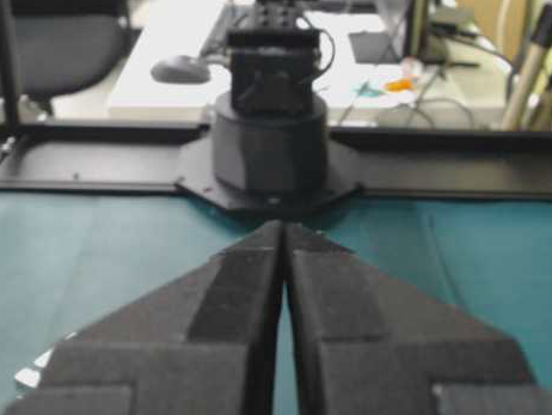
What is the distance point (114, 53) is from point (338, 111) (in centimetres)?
105.6

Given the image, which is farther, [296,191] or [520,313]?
[296,191]

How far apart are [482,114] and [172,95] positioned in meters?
0.535

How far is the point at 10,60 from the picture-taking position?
980mm

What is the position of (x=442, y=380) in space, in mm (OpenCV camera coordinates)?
(16, 16, 73)

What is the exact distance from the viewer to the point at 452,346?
7.8 cm

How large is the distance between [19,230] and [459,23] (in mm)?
1106

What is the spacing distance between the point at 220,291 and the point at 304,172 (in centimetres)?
69.0

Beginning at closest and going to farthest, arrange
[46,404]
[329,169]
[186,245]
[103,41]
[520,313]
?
[46,404] < [520,313] < [186,245] < [329,169] < [103,41]

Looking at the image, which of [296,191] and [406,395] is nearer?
[406,395]

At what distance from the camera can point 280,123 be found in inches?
29.87

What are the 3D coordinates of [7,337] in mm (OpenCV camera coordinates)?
(-216, 105, 624)

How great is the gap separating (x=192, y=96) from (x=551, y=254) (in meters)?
0.794

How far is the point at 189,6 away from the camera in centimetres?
186.4

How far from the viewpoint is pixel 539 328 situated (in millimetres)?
635

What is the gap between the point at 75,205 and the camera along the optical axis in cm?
82.3

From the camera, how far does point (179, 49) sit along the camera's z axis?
157.9cm

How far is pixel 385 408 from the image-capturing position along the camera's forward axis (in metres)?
0.070

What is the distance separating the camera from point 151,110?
52.81 inches

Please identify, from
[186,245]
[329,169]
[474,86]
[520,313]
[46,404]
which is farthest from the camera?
[474,86]

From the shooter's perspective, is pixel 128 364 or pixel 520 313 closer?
pixel 128 364

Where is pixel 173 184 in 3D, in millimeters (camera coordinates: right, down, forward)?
(-111, -25, 848)

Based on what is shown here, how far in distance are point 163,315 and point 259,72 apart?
646 millimetres
